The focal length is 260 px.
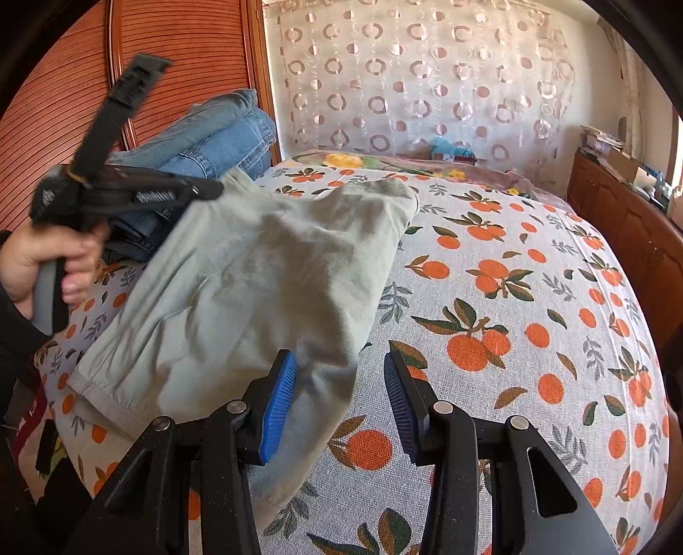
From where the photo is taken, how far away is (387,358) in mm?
116

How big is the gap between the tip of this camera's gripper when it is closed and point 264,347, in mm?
43

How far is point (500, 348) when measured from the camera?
0.138 meters

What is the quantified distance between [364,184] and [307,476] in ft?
0.818

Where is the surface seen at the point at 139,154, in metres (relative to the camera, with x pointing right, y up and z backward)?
(-0.210, 0.144, -0.191)

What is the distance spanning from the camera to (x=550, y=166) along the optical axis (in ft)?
4.333

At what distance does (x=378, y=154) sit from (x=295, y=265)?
6.585 ft

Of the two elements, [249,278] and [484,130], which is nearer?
[249,278]

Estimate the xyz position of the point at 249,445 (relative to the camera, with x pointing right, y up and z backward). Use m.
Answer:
(-0.026, -0.045, -0.064)

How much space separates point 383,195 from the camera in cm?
22.6

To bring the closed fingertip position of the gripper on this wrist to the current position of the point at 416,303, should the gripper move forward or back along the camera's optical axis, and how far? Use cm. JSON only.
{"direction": "forward", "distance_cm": 4.2}

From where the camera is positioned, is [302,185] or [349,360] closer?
[349,360]

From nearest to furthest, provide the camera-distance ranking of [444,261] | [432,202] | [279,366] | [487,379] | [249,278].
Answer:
[279,366] < [487,379] < [249,278] < [444,261] < [432,202]

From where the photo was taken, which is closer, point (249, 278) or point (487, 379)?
point (487, 379)

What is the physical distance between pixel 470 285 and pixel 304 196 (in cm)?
22.1

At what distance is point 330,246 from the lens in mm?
168

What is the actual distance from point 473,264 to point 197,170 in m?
0.284

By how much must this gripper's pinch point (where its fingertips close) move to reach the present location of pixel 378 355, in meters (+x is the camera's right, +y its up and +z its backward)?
(0.021, 0.000, -0.016)

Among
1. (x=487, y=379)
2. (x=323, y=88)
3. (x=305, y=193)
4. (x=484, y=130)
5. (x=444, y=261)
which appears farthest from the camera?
(x=323, y=88)

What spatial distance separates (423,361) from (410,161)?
50.93 inches

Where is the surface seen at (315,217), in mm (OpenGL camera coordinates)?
(-20, 62, -217)

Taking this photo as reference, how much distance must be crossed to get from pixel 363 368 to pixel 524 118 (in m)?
2.083

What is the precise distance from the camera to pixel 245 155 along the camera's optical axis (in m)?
0.290

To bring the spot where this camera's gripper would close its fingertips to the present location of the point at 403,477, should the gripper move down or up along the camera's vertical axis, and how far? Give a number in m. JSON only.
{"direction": "down", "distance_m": 0.048}

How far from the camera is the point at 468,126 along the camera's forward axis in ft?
4.777

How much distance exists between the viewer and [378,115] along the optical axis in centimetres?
163.8

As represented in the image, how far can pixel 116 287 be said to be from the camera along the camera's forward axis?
217 mm
